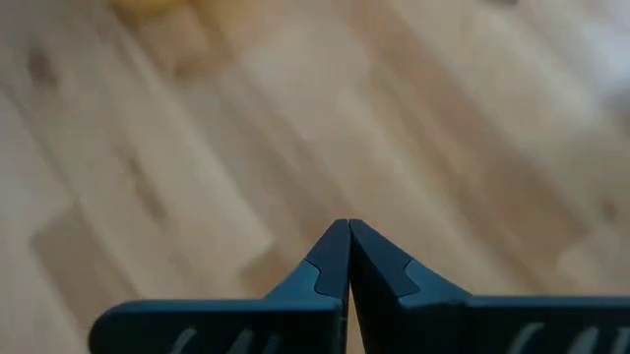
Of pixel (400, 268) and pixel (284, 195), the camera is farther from pixel (284, 195).
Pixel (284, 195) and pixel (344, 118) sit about 0.065 m from each other.
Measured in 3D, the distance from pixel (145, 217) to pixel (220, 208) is 0.051 m.
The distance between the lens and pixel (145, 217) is 0.209 m.
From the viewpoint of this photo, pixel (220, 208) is 0.208 m away.
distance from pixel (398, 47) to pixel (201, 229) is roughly 0.182 m
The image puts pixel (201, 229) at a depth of 0.206 m.
